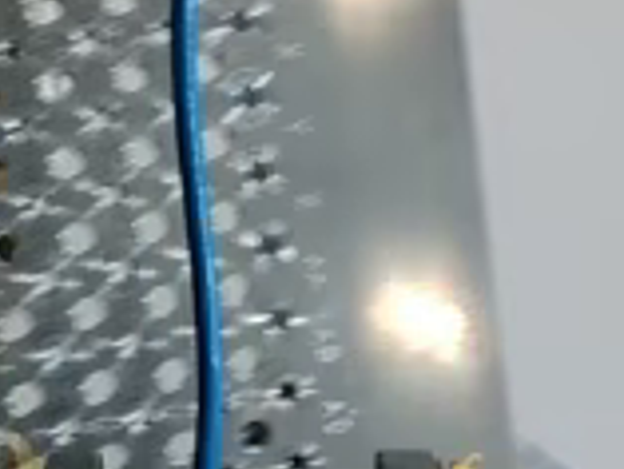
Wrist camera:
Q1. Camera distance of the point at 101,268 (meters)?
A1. Approx. 0.315 m

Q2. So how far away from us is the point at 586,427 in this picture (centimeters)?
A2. Approx. 35.9 cm

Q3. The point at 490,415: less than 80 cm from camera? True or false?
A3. True

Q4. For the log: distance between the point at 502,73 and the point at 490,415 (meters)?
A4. Approx. 0.097 m

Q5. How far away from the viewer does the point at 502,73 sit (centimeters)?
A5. Approx. 35.0 cm

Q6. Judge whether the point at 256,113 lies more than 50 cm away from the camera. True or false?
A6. False

